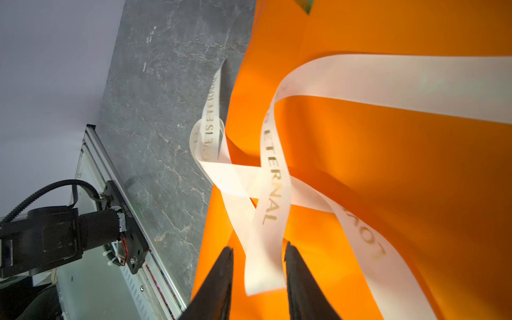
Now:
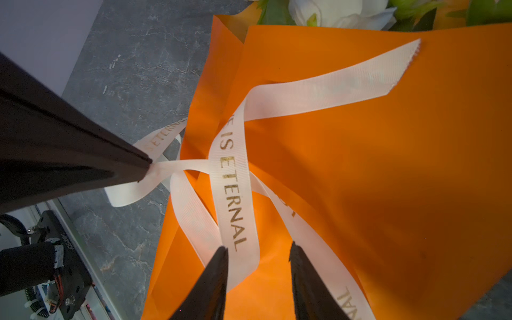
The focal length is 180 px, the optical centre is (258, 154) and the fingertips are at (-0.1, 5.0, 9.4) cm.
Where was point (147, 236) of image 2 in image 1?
[191, 221]
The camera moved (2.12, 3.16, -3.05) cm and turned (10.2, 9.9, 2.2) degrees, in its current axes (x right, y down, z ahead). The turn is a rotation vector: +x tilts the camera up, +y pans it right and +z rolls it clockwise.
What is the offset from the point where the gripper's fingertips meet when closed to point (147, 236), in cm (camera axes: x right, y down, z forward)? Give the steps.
Match in image 1: (191, 221)
Lens distortion: small
Corrected for the turn = (191, 221) rotated by (-10.2, -9.9, -2.2) degrees = (148, 273)
Shift in y = 273 - 236 = 37 px
Pixels from centre = 273 - 154 = 119 px
Depth = (focal length * move down - pixels from centre * move ahead) / shift = (180 * 3.16 - 119 * (-3.05)) / 37 = (568.8 - (-362.95)) / 37 = 931.75 / 37 = 25.2 cm
Right of the camera ≈ -15.6 cm
Down from the camera ≈ 10.9 cm
From the fingertips = (right, down, depth) - fingertips = (-15.6, 10.9, 25.2) - (-0.1, 5.0, 9.4) = (-15.5, 5.9, 15.8) cm
Between the fingers? no
